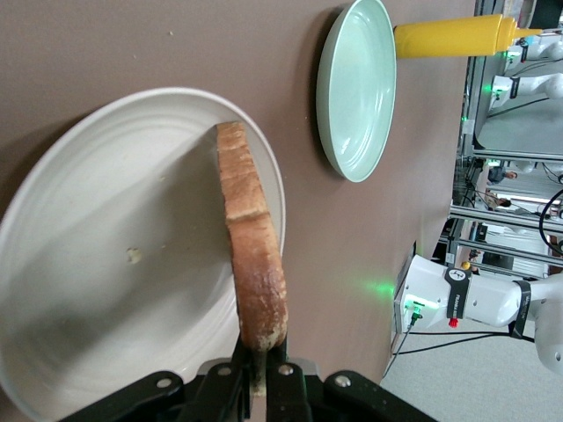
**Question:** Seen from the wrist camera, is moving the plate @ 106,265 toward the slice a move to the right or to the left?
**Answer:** Right

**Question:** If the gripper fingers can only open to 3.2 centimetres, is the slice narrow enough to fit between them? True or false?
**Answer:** True

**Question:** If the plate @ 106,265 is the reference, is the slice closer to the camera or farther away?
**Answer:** Closer

